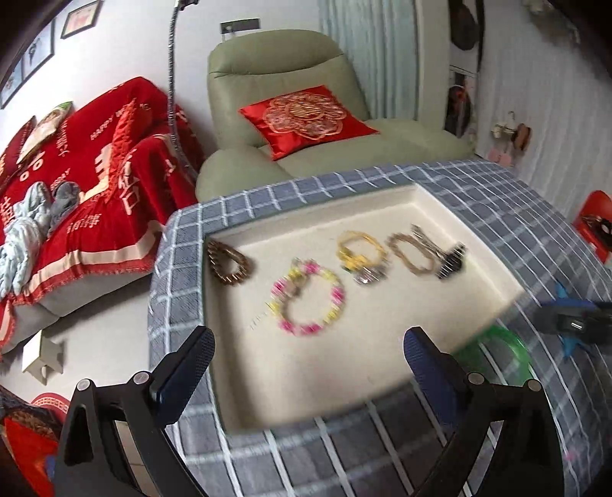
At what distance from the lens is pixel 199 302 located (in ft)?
0.74

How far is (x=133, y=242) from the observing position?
0.64 metres

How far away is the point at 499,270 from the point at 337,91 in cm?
113.6

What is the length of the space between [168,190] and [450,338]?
2.590 feet

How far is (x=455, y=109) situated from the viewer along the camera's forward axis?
1.21m

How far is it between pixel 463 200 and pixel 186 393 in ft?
1.35

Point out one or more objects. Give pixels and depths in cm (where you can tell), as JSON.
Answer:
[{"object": "pink-and-yellow beaded bracelet", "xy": [308, 300]}, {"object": "brown beaded bracelet", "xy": [230, 262]}, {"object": "red throw", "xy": [96, 180]}, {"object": "yellow bracelet", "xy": [362, 250]}, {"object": "pale green armchair", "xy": [275, 65], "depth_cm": 82.9}, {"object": "tan beaded bracelet", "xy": [411, 252]}]

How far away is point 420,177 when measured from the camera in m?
0.37

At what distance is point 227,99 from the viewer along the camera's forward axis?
0.83 meters

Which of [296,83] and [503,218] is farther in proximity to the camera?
[296,83]

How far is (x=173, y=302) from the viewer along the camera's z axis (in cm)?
22.0

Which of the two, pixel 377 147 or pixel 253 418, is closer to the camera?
pixel 253 418

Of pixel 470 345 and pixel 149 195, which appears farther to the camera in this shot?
pixel 149 195

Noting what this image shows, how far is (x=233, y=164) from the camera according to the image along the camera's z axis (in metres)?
0.61

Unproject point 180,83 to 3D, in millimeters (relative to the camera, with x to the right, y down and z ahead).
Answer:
(-769, -1066, 958)

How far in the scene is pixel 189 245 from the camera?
11.21 inches

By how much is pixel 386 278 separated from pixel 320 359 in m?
0.10

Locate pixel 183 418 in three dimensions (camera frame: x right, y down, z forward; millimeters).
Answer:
(-103, 129, 141)
